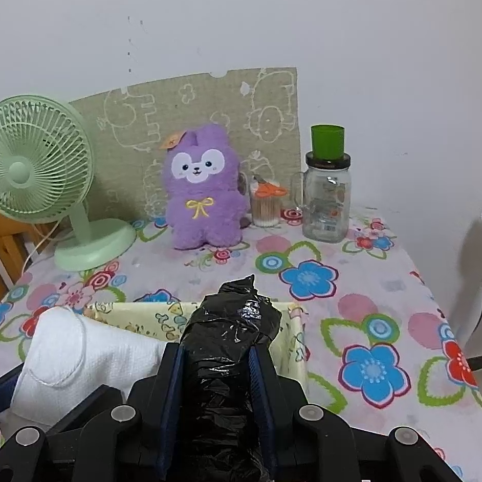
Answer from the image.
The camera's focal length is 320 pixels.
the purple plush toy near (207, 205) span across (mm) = 121
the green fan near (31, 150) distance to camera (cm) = 36.2
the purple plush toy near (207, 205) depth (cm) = 49.6
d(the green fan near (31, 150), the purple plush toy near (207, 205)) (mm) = 286
